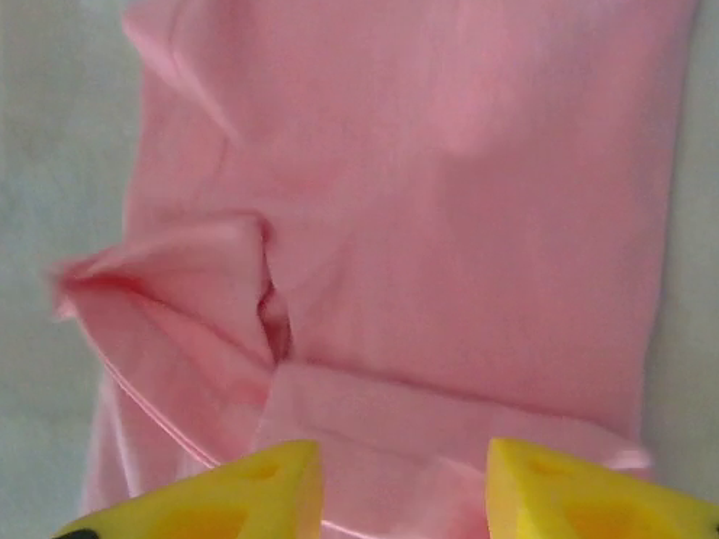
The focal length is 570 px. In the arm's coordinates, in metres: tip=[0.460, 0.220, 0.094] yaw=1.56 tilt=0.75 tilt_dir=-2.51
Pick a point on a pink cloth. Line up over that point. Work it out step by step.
Pink cloth: at (389, 257)
Spot straight below the gripper: (533, 408)
Error right in the image ≈ -0.046 m
Error up in the image ≈ 0.045 m
Image right, in the arm's axes = (cos(yaw), sin(yaw)) = (cos(1.56), sin(1.56)) = (0.011, 1.000)
Image up, in the arm's axes = (-sin(yaw), cos(yaw)) = (-1.000, 0.011)
Move = error right * image right + error up * image up = -0.046 * (0.011, 1.000) + 0.045 * (-1.000, 0.011) = (-0.046, -0.046) m
Goal = tip + move = (0.460, 0.220) + (-0.046, -0.046) = (0.414, 0.174) m
Distance to move = sqrt((-0.046)^2 + (-0.046)^2) = 0.065 m
Lined up already (within 0.02 m)? 0.065 >= 0.02, so no
